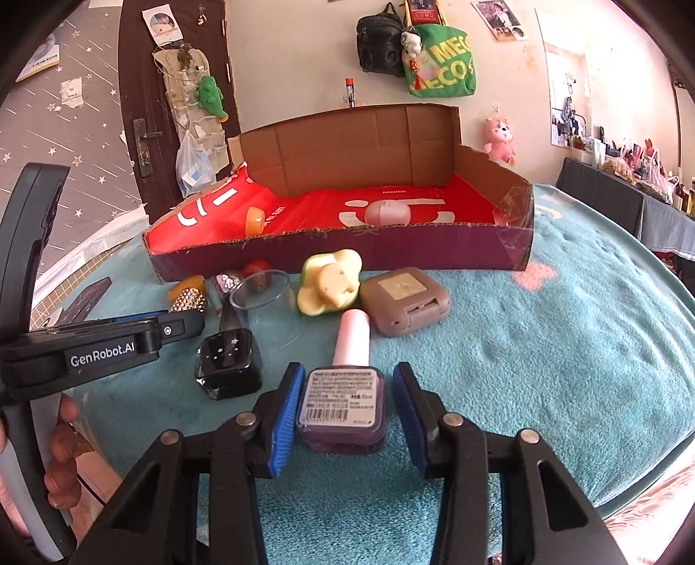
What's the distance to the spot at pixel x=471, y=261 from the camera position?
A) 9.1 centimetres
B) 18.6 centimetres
B
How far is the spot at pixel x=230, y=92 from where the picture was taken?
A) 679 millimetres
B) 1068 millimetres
B
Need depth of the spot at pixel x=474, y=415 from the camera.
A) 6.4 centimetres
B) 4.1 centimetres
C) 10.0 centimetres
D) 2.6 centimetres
C
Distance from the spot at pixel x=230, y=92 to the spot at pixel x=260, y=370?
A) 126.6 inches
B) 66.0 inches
B
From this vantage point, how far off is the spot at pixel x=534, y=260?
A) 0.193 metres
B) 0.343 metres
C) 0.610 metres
A
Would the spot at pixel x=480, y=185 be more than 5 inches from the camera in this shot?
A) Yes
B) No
A
